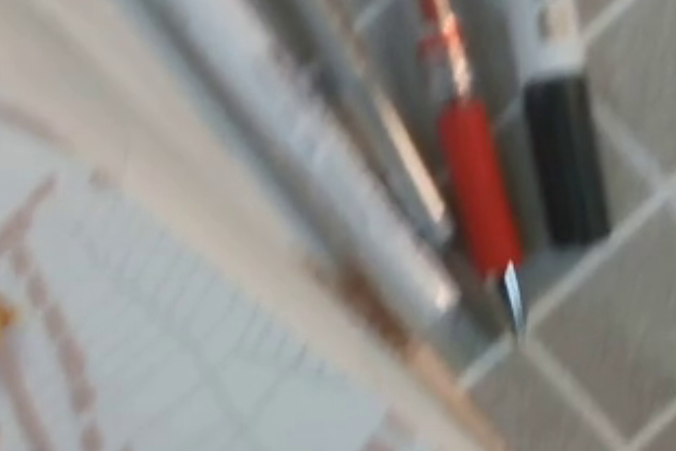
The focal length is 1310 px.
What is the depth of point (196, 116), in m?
0.308
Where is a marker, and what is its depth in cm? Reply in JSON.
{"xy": [544, 40], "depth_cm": 29.6}
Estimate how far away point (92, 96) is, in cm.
29.0
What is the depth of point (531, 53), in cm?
29.6
